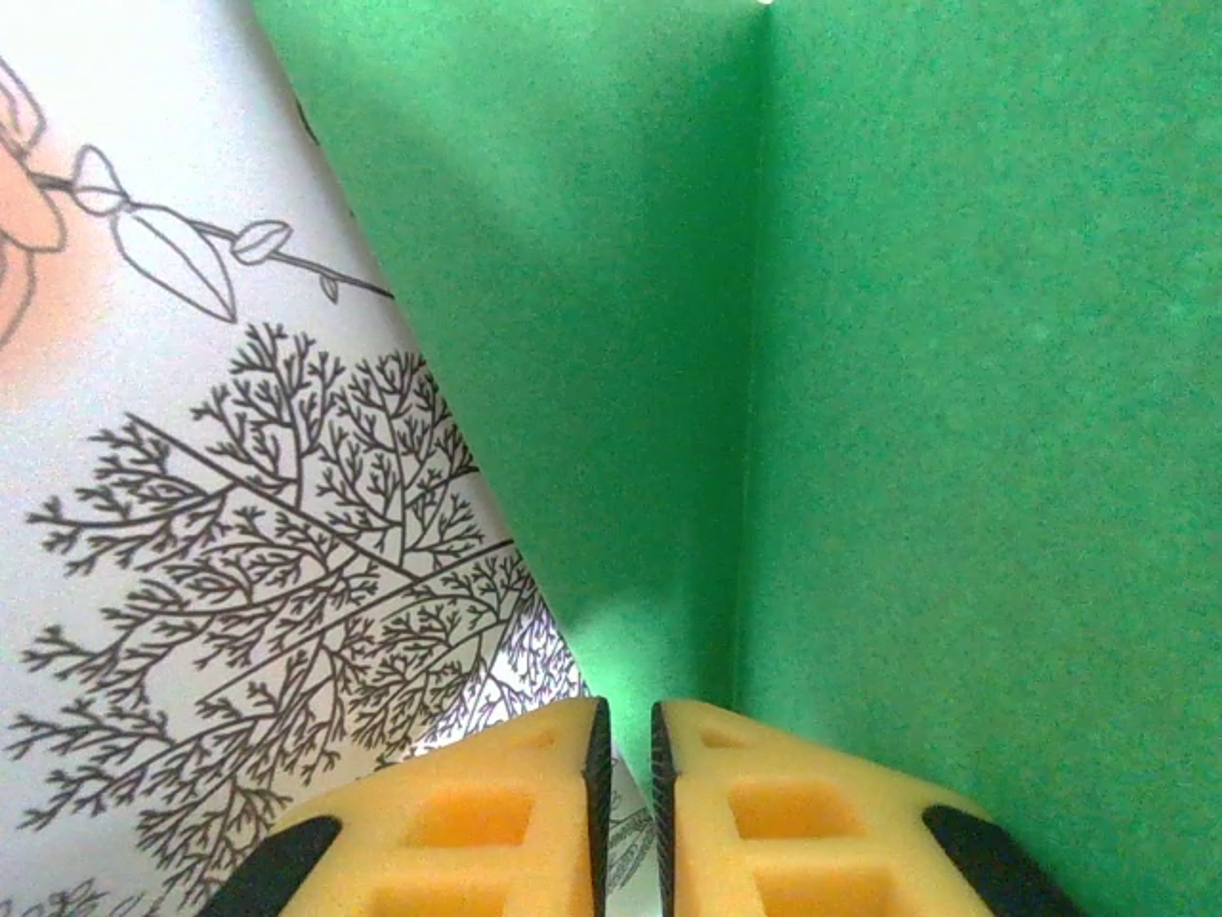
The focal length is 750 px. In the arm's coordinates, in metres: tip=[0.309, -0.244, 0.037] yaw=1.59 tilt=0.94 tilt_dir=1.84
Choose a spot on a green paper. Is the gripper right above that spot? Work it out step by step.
Green paper: pixel (917, 383)
Spot straight below the gripper: (507, 678)
Error right in the picture ≈ 0.009 m
Error up in the picture ≈ 0.045 m
Picture right, in the arm's axes = (cos(yaw), sin(yaw)) = (cos(1.59), sin(1.59)) = (-0.019, 1.000)
Picture up, in the arm's axes = (-sin(yaw), cos(yaw)) = (-1.000, -0.019)
Move = error right × picture right + error up × picture up = 0.009 × (-0.019, 1.000) + 0.045 × (-1.000, -0.019) = (-0.045, 0.008) m
New position = tip + move = (0.309, -0.244) + (-0.045, 0.008) = (0.264, -0.236) m
Length of the move = √((-0.045)² + 0.008²) = 0.046 m
Lined up (within 0.02 m)? 0.046 ≥ 0.02, so no
